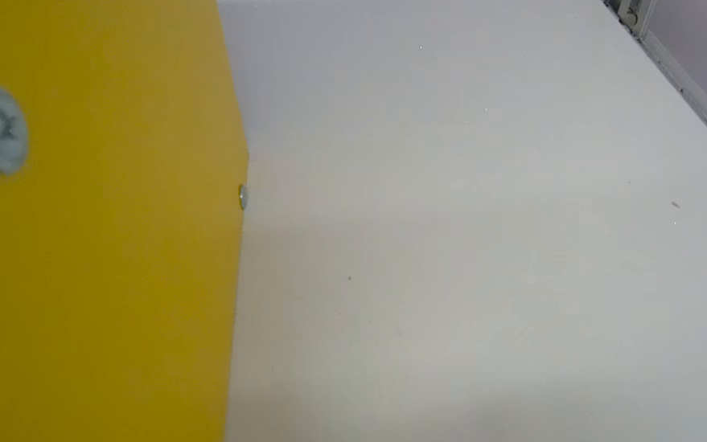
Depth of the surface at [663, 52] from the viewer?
42.7cm
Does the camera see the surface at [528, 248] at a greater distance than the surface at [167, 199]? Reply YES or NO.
YES
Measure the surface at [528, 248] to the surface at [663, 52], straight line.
29.1cm
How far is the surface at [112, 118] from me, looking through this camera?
12.4cm
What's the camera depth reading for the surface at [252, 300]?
23.3cm
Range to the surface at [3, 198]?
8.4cm
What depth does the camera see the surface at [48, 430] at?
8.8cm
